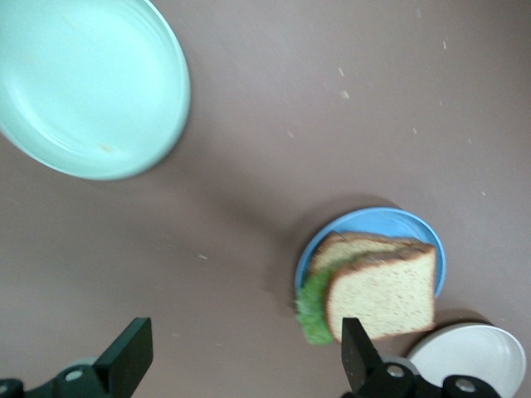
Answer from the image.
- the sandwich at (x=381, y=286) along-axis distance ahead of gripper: 0.22 metres
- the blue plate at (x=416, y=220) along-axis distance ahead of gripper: 0.25 metres
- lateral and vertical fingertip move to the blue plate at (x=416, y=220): right by 0.20 metres / up by 0.02 metres
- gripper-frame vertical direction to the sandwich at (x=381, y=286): down
